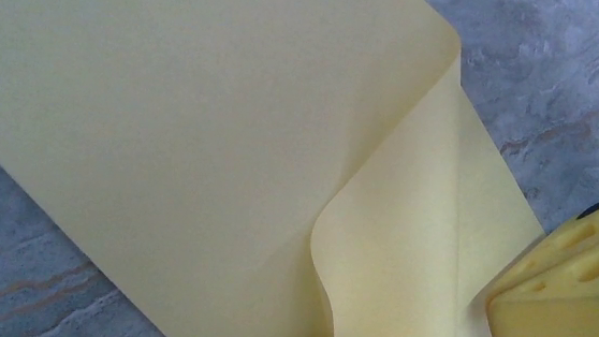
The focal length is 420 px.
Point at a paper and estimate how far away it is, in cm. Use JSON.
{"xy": [185, 101], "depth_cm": 8.3}
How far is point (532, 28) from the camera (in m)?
0.135
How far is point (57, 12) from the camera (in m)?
0.073
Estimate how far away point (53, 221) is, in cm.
7.2
